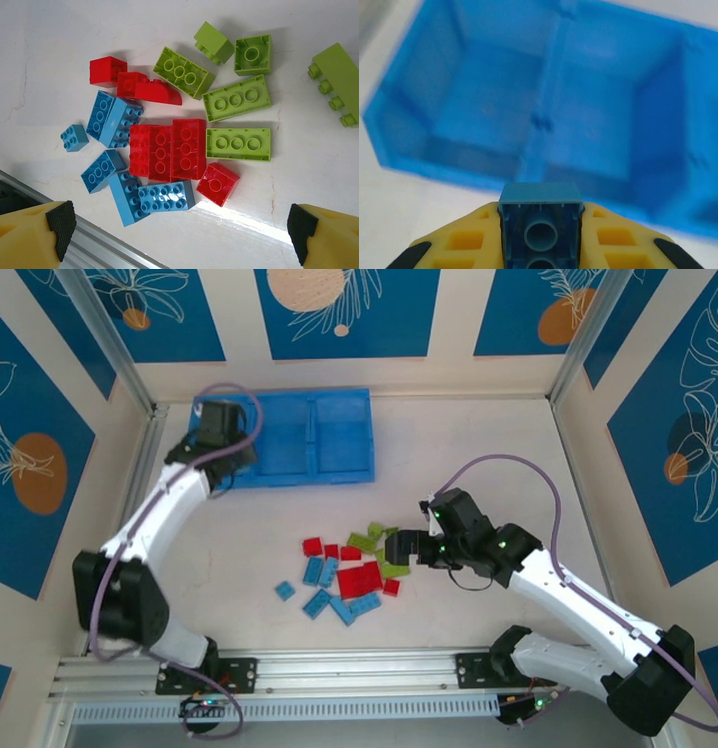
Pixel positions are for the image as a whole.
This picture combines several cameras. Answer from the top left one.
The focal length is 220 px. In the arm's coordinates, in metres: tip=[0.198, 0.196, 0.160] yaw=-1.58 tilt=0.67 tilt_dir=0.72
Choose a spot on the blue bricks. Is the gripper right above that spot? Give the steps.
Blue bricks: pixel (127, 200)
Going straight down, the gripper lands at: (249, 170)
Offset right in the image ≈ -0.135 m
Offset up in the image ≈ -0.043 m
Image right, in the arm's axes = (cos(yaw), sin(yaw)) = (cos(-1.58), sin(-1.58)) = (-0.009, -1.000)
Image up, in the arm's axes = (-sin(yaw), cos(yaw)) = (1.000, -0.009)
Move = offset right × image right + offset up × image up = -0.135 × (-0.009, -1.000) + (-0.043) × (1.000, -0.009) = (-0.042, 0.135) m
Target = tip + move = (0.198, 0.196) + (-0.042, 0.135) = (0.156, 0.331) m
Distance to move = √((-0.042)² + 0.135²) = 0.141 m
Lined up (within 0.02 m)? 0.141 ≥ 0.02, so no
